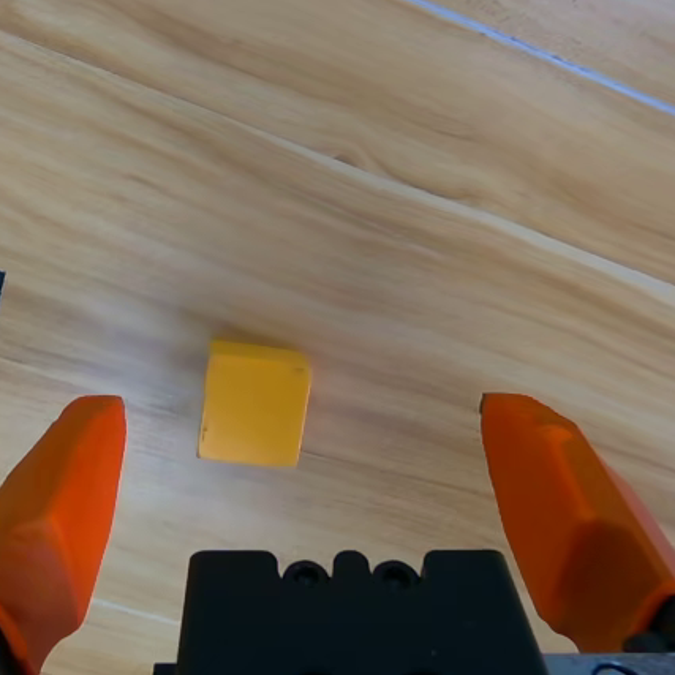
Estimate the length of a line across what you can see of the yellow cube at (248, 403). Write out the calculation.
Real size ~ 3.8 cm
Edges: (203, 398), (305, 411)
Size in the image = sqrt((305 - 203)**2 + (411 - 398)**2) = 103 px
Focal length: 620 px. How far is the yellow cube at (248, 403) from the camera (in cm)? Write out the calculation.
Distance from the camera = focal length * real size / size in the image = 620 * 3.8 / 103 = 22.9 cm
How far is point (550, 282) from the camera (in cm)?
26.8
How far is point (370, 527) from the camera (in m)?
0.285
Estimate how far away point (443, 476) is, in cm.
28.3
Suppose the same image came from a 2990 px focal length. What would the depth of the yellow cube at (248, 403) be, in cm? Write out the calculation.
Distance from the camera = focal length * real size / size in the image = 2990 * 3.8 / 103 = 110.3 cm
